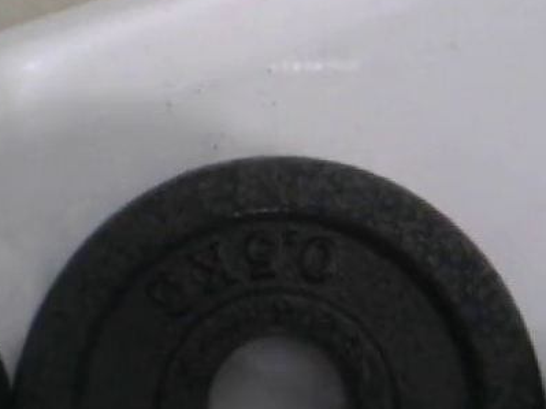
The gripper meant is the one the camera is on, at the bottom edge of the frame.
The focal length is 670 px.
Up/down to aim the jaws at the white tray at (x=397, y=80) (camera frame)	up
the black plate at (x=278, y=378) in-plane TCP correction (inches; count left and down as positive)	+0.1, -0.2
the white tray at (x=397, y=80) horizontal offset from tool tip (inches; positive means left)	-0.8
remaining TCP advance to the white tray at (x=397, y=80) (inches)	1.2
